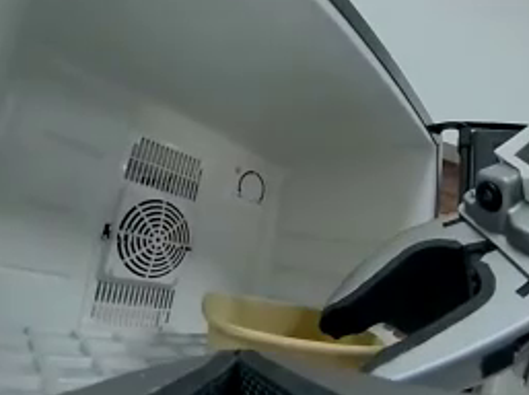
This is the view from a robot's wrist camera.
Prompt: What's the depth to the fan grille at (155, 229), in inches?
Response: 12.1

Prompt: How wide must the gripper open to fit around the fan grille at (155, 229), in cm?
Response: 7.8

